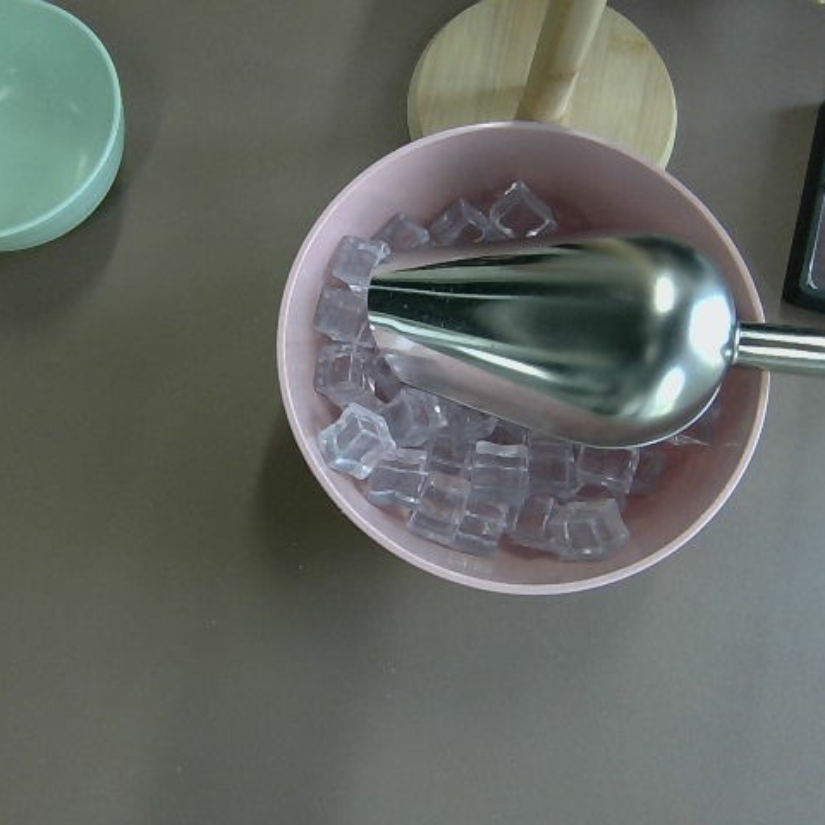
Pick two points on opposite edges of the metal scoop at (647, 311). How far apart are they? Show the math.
Physical size ≈ 8.0 cm
Edge pixels: (641, 236), (659, 438)
Apparent size = √((659 - 641)² + (438 - 236)²) = 203 px
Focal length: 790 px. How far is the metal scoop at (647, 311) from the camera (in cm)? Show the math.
Distance from the camera = focal length × physical size / apparent size = 790 × 8.0 / 203 = 31.1 cm
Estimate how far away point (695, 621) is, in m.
0.390
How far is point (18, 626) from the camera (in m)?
0.384
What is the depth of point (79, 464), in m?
0.402
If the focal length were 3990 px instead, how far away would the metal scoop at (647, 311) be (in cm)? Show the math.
Distance from the camera = focal length × physical size / apparent size = 3990 × 8.0 / 203 = 157.2 cm
